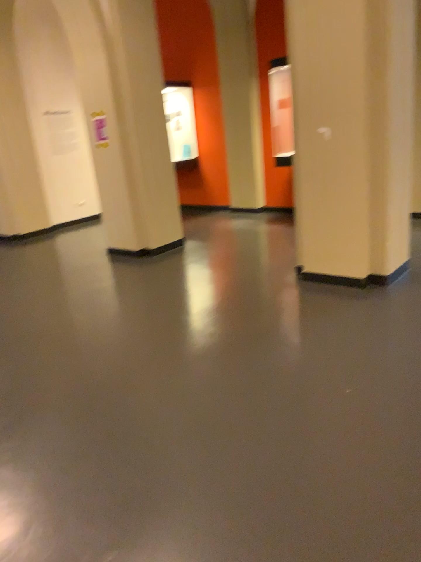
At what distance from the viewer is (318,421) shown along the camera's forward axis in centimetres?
225

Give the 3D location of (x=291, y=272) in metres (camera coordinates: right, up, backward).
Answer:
(0.79, 0.02, -4.47)

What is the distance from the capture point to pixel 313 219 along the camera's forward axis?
3.91 m

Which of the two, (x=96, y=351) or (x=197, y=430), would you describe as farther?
(x=96, y=351)

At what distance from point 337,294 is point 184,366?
1.56 meters

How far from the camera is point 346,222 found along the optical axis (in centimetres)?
372

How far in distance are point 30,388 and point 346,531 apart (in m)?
1.99

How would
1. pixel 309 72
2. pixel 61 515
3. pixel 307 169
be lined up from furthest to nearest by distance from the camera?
pixel 307 169 > pixel 309 72 > pixel 61 515

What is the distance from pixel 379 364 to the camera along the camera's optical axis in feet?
8.86

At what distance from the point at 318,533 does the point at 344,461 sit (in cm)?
40

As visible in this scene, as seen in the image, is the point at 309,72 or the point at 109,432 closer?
the point at 109,432

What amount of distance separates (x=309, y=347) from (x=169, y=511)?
1.50m

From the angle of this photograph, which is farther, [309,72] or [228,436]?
[309,72]

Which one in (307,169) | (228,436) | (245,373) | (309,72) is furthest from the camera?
(307,169)

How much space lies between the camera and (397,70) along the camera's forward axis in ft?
11.8

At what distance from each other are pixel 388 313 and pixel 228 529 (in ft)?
7.02

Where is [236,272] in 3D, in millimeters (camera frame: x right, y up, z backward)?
(272, 26, -4656)

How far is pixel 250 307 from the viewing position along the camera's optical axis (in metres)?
3.73

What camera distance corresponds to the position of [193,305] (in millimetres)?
3900

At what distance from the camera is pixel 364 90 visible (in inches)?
135

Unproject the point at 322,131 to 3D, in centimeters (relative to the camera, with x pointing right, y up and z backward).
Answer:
(88, 111, -364)

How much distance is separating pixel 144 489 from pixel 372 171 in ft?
9.35

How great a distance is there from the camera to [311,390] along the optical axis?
251cm
